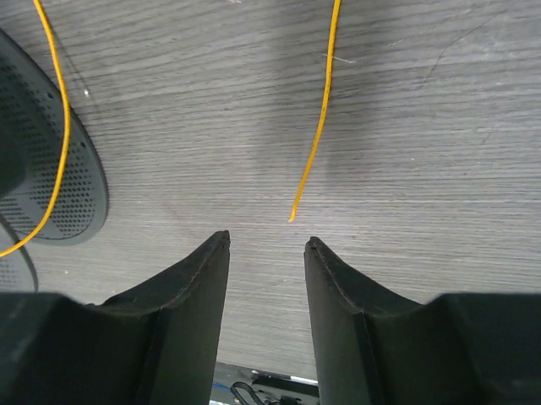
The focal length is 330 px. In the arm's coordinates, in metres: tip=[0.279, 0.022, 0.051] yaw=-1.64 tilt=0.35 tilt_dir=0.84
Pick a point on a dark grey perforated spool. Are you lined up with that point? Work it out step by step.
Dark grey perforated spool: at (30, 100)
Going straight down, the gripper lands at: (287, 193)
Gap right in the image ≈ -0.149 m
Gap up in the image ≈ 0.038 m
Image right, in the arm's axes = (cos(yaw), sin(yaw)) = (cos(-1.64), sin(-1.64)) = (-0.069, -0.998)
Image up, in the arm's axes = (-sin(yaw), cos(yaw)) = (0.998, -0.069)
Move = gap right · image right + gap up · image up = -0.149 · (-0.069, -0.998) + 0.038 · (0.998, -0.069) = (0.048, 0.146) m
Target = tip + move = (0.279, 0.022) + (0.048, 0.146) = (0.327, 0.168) m
Length of the move = √(0.048² + 0.146²) = 0.154 m
Lined up (within 0.02 m)? 0.154 ≥ 0.02, so no
